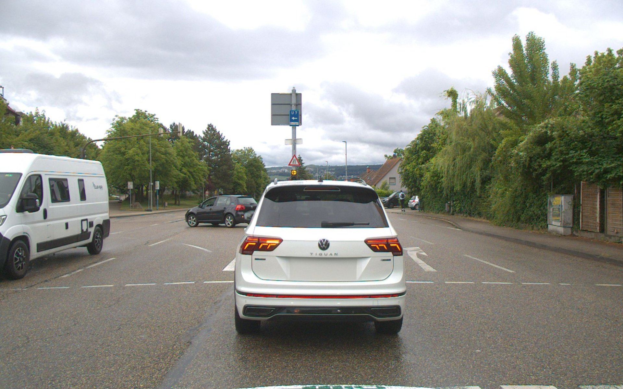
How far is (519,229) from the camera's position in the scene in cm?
2147

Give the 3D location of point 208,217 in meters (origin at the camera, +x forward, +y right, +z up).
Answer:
(25.34, -5.21, -1.20)

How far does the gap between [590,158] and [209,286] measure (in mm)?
13540

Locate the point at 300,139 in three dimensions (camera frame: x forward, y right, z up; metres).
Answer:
(34.31, -1.07, 3.24)

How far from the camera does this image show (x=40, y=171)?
36.9ft

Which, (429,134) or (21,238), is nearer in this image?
(21,238)

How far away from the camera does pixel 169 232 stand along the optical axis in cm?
2180

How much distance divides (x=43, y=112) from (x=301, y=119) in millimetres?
32608

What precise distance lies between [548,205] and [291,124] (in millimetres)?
17828

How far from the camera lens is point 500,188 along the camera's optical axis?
2689cm

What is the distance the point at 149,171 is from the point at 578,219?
53.8 m

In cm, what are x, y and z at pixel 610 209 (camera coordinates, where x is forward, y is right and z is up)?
(1711, 960, -57)

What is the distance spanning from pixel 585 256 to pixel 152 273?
11.0 metres

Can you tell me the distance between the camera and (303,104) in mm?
33728

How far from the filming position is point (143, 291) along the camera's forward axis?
27.5 ft

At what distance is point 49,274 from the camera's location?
34.9ft

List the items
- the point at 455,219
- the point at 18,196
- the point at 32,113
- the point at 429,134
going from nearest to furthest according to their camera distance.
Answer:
the point at 18,196
the point at 455,219
the point at 429,134
the point at 32,113

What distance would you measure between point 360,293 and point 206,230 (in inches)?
707

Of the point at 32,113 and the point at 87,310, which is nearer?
the point at 87,310

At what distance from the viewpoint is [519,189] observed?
22.3 m

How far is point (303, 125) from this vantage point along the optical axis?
111 ft

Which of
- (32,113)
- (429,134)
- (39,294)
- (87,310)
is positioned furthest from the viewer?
(32,113)

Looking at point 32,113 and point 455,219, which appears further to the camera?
point 32,113
